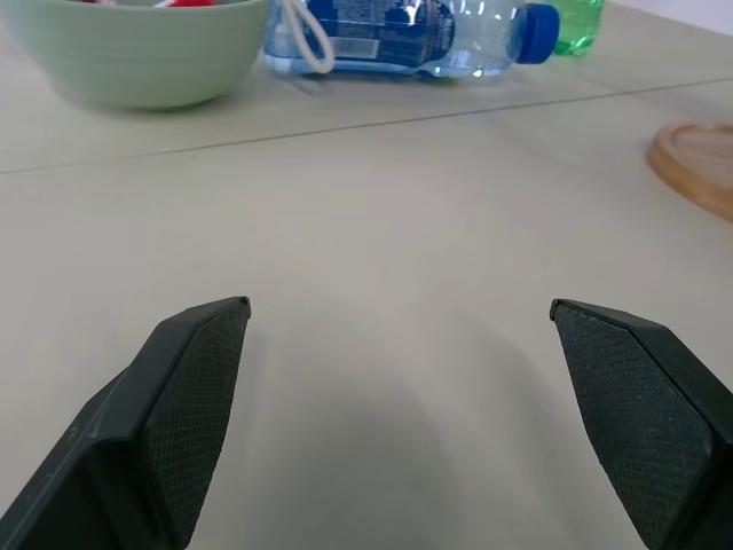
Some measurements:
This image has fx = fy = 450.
Along the viewing direction, how far away is point <604, 433> (cm)? A rough figure will do.
8 cm

Distance between point <321, 65> and point <604, 433> please
Give it in cm. A rough figure will do.
26 cm

Point <321, 65> further away than point <631, 107>? Write 1 for yes and 0 for no.
0

Let me know the depth of point <143, 515>. Give it in cm. A rough figure will do.
6 cm

So which is further, point <578, 101> or point <285, 25>?
Point <578, 101>

What is the distance between the camera and point <503, 22> (cm)? A rough figure will do.
31 cm

